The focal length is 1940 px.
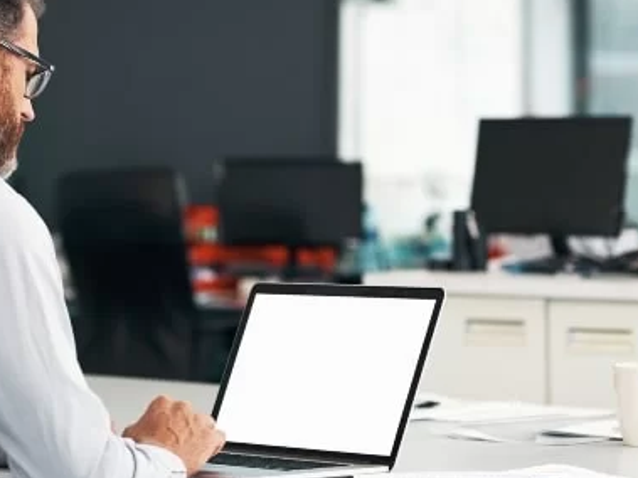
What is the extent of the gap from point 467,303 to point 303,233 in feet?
6.01

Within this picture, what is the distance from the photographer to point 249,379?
260 cm

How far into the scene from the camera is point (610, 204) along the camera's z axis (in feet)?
15.7

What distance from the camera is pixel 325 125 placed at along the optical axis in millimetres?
7092

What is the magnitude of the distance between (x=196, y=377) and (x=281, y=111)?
5.04 ft

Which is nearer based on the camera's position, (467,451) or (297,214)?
(467,451)

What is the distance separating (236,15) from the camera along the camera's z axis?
728 cm

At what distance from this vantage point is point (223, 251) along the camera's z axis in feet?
22.0

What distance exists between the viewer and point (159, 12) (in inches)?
295

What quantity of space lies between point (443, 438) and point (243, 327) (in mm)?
336

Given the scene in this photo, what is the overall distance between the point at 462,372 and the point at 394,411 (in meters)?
2.16

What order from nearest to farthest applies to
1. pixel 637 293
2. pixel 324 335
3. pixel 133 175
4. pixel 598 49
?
pixel 324 335 → pixel 637 293 → pixel 133 175 → pixel 598 49

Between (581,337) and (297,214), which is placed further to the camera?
(297,214)

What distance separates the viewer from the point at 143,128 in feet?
24.7

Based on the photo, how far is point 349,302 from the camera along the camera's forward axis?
2561 mm

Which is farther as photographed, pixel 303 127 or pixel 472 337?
pixel 303 127

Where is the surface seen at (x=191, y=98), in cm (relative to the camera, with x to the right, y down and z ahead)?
(-49, -54, 741)

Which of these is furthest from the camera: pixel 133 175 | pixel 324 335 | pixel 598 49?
pixel 598 49

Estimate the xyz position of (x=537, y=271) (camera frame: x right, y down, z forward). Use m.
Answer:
(0.54, 0.08, 4.83)

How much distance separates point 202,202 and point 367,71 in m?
0.82

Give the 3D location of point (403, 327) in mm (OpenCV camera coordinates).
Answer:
(107, 113, 2491)

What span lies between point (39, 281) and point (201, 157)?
537 centimetres

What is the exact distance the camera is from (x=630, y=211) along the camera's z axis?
21.8 ft
